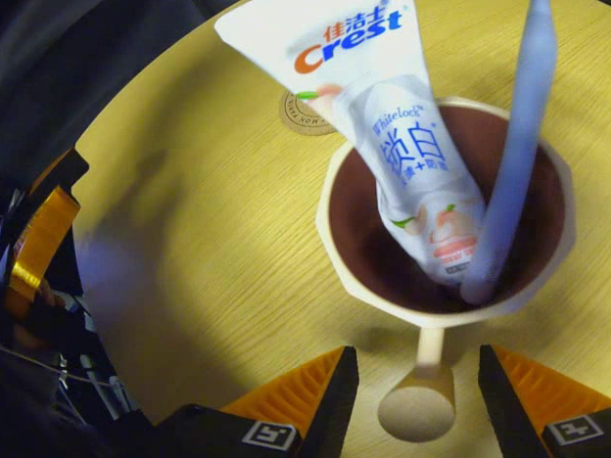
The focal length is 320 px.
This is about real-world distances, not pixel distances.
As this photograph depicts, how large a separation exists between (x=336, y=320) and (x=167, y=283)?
0.17m

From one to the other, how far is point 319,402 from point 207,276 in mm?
171

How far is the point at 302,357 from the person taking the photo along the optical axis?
0.19m

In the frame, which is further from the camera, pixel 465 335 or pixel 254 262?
pixel 254 262

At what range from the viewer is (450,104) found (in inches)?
3.75

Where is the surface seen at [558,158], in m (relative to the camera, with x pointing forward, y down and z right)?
(0.069, -0.024, 0.073)

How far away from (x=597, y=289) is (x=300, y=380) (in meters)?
0.17

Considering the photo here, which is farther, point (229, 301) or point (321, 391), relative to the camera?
point (229, 301)

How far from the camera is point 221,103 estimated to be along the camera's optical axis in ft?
1.05

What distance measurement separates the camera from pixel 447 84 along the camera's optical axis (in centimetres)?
20.2

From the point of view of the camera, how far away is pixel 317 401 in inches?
3.88

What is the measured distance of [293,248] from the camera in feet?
0.71

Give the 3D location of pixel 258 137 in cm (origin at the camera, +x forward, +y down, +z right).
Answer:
(27.0, -8.9, -4.6)

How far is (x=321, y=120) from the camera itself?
0.24 metres

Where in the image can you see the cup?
(371, 282)

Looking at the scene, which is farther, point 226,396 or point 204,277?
point 204,277

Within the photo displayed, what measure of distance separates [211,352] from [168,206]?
0.16 metres

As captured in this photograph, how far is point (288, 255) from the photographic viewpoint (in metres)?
0.21
